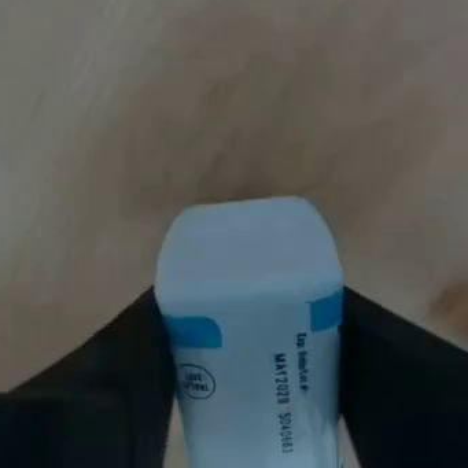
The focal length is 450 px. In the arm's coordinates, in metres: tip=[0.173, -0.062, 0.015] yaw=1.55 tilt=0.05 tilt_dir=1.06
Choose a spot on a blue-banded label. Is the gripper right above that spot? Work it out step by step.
Blue-banded label: at (246, 316)
Spot straight below the gripper: (250, 302)
Error right in the picture ~ -0.004 m
Error up in the picture ~ 0.014 m, ignoring height (the point only appears below the landing spot because of the viewpoint)
Picture right, in the arm's axes = (cos(yaw), sin(yaw)) = (cos(1.55), sin(1.55)) = (0.021, 1.000)
Picture up, in the arm's axes = (-sin(yaw), cos(yaw)) = (-1.000, 0.021)
Move = error right * picture right + error up * picture up = -0.004 * (0.021, 1.000) + 0.014 * (-1.000, 0.021) = (-0.014, -0.004) m
New position = tip + move = (0.173, -0.062) + (-0.014, -0.004) = (0.159, -0.066) m
Distance to move = sqrt((-0.014)**2 + (-0.004)**2) = 0.015 m
Lined up (within 0.02 m)? 0.015 < 0.02, so yes
